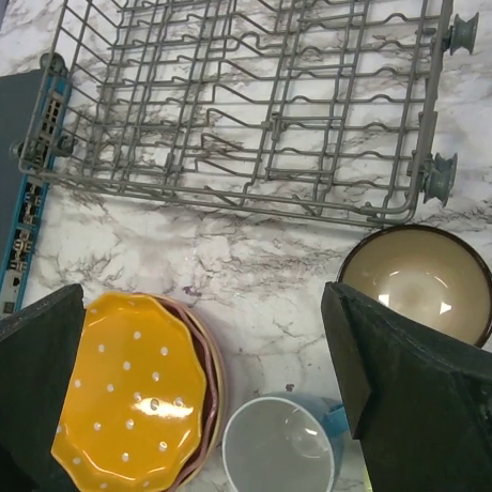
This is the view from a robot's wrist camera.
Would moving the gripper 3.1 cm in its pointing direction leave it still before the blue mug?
No

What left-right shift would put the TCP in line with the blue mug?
Something like 6.2 cm to the right.

